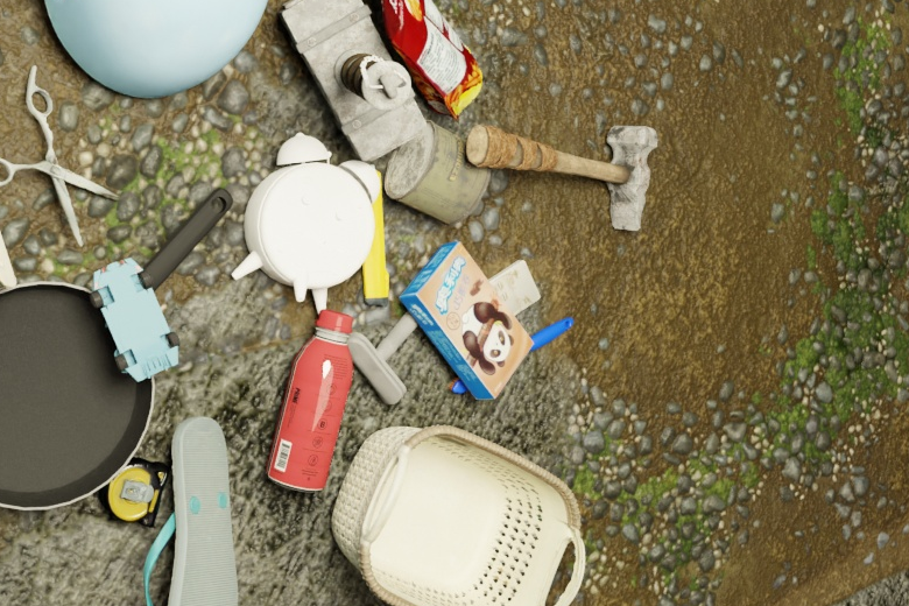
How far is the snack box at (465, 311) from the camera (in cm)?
114.5
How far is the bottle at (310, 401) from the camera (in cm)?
106.8
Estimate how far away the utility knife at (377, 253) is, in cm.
113.2
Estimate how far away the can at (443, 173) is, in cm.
112.2
